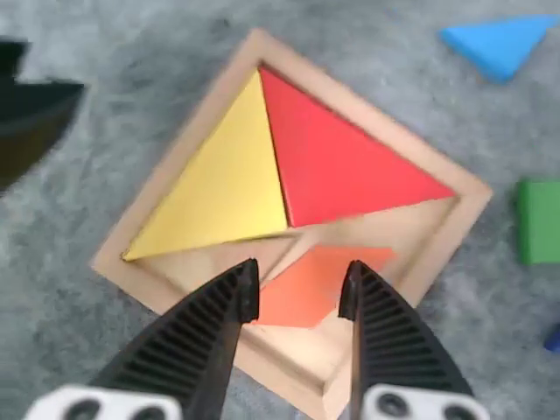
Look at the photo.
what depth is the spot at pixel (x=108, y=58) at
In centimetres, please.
Its depth is about 17.2 centimetres.
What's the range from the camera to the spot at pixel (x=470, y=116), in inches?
About 6.8 inches from the camera.
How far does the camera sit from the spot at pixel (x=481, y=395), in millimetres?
The depth is 172 millimetres.
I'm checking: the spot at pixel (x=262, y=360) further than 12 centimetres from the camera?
yep
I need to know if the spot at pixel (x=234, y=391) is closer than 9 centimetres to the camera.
nope
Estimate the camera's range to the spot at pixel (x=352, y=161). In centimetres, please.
It's about 16.4 centimetres away.
